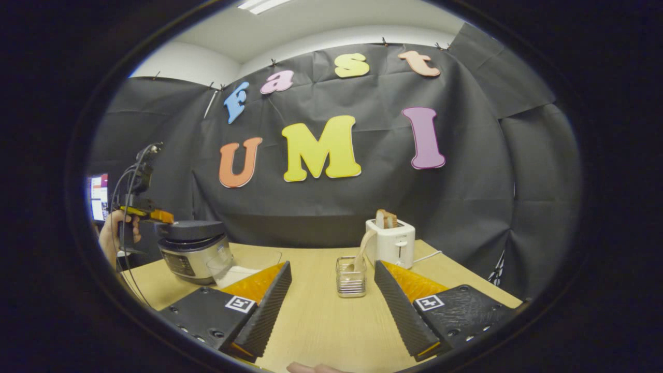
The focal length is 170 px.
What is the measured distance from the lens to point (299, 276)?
48.4cm

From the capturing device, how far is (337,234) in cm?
71.2

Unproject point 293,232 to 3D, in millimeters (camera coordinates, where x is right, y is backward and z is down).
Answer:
(-159, -746, 156)

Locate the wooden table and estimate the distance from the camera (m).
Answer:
[326,321], 0.266 m

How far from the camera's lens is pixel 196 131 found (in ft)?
2.682

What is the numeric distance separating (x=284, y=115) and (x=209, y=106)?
2.320 feet

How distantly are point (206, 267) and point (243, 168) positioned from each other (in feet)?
1.908

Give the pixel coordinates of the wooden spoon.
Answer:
(362, 248)

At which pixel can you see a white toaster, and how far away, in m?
(392, 241), 0.436 m

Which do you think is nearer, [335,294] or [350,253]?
[335,294]

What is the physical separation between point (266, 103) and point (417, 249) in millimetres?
1087

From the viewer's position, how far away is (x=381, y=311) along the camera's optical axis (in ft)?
0.913

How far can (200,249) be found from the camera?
36.5 cm

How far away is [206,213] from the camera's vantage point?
0.804 meters

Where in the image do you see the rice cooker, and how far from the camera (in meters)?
[192, 248], 0.345 meters

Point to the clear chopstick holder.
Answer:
(350, 277)

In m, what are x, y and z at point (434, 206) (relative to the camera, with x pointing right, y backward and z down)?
(0.438, -0.613, 0.022)

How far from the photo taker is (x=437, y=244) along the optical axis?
62.0cm

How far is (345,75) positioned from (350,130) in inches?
15.82

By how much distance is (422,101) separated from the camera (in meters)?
0.563

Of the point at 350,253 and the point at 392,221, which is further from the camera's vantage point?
the point at 350,253

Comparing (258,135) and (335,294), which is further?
(258,135)
